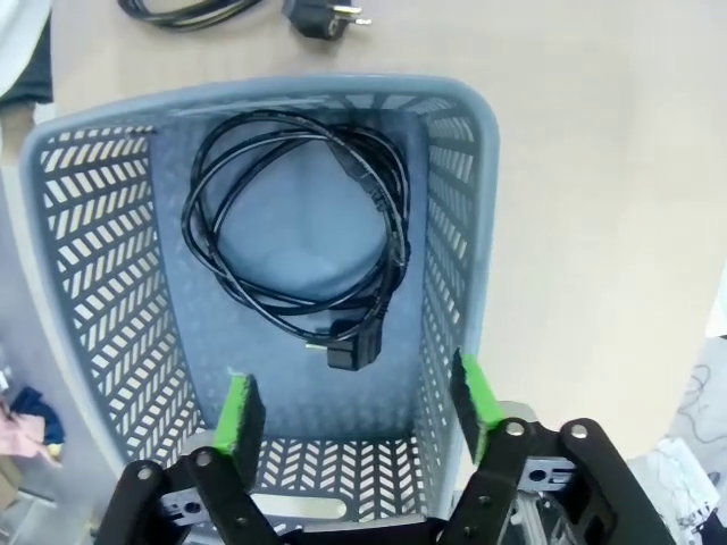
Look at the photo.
**Question:** At what distance from the camera does the spot at column 268, row 236 appear, in inches? No need to be exact.
**Answer:** The photo places the spot at column 268, row 236 at a depth of 12 inches.

**Question:** How far does the spot at column 529, row 132 lie from the point of view of this shot, in inches? No need to be exact.
**Answer:** Measured from the camera, the spot at column 529, row 132 is 10 inches away.

**Question:** Pick the farther one: the spot at column 89, row 64 or the spot at column 267, row 98.
**Answer:** When the spot at column 89, row 64 and the spot at column 267, row 98 are compared by camera distance, the farther is the spot at column 89, row 64.

**Question:** Does the spot at column 394, row 480 sit beyond the 24 inches mark from the camera? True or false?
**Answer:** False.

**Question:** What distance is the spot at column 546, row 357 from the camera at, in inches? No need to be exact.
**Answer:** The camera sees the spot at column 546, row 357 at a depth of 13 inches.

**Question:** Guess how far the spot at column 233, row 27 is from the lens. Measure in inches. No need to be exact.
**Answer:** Relative to the camera, the spot at column 233, row 27 sits at a depth of 9 inches.

